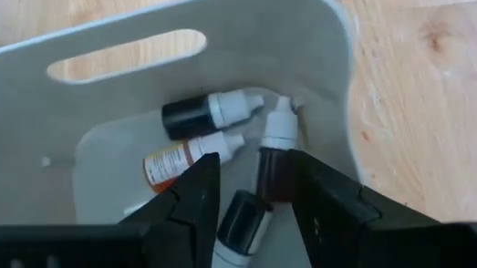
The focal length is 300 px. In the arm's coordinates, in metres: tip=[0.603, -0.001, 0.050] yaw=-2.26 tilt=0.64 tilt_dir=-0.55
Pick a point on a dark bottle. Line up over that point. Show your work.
Dark bottle: pixel (240, 222)
Where the gripper would land: (252, 165)
Gap right in the image ≈ -0.006 m
Gap up in the image ≈ -0.024 m
Image right, in the arm's axes = (cos(yaw), sin(yaw)) = (cos(-2.26), sin(-2.26)) = (-0.636, -0.772)
Image up, in the arm's axes = (-sin(yaw), cos(yaw)) = (0.772, -0.636)
Move = gap right × image right + gap up × image up = -0.006 × (-0.636, -0.772) + (-0.024) × (0.772, -0.636) = (-0.015, 0.020) m
Goal = tip + move = (0.603, -0.001) + (-0.015, 0.020) = (0.588, 0.019) m
Distance to move = √((-0.015)² + 0.020²) = 0.025 m
Already lined up (within 0.02 m)? 0.025 ≥ 0.02, so no
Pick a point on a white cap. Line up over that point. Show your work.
White cap: pixel (280, 129)
Where the gripper would land: (252, 165)
Gap right in the image ≈ 0.013 m
Gap up in the image ≈ 0.014 m
Image right, in the arm's axes = (cos(yaw), sin(yaw)) = (cos(-2.26), sin(-2.26)) = (-0.636, -0.772)
Image up, in the arm's axes = (-sin(yaw), cos(yaw)) = (0.772, -0.636)
Move = gap right × image right + gap up × image up = 0.013 × (-0.636, -0.772) + 0.014 × (0.772, -0.636) = (0.003, -0.019) m
Goal = tip + move = (0.603, -0.001) + (0.003, -0.019) = (0.606, -0.020) m
Distance to move = √(0.003² + (-0.019)²) = 0.019 m
Already lined up (within 0.02 m)? 0.019 < 0.02, so yes
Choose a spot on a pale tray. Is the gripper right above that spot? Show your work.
Pale tray: pixel (313, 48)
Where the gripper would land: (252, 165)
Gap right in the image ≈ 0.023 m
Gap up in the image ≈ 0.035 m
Image right, in the arm's axes = (cos(yaw), sin(yaw)) = (cos(-2.26), sin(-2.26)) = (-0.636, -0.772)
Image up, in the arm's axes = (-sin(yaw), cos(yaw)) = (0.772, -0.636)
Move = gap right × image right + gap up × image up = 0.023 × (-0.636, -0.772) + 0.035 × (0.772, -0.636) = (0.012, -0.040) m
Goal = tip + move = (0.603, -0.001) + (0.012, -0.040) = (0.615, -0.041) m
Distance to move = √(0.012² + (-0.040)²) = 0.042 m
Lined up (within 0.02 m)? 0.042 ≥ 0.02, so no
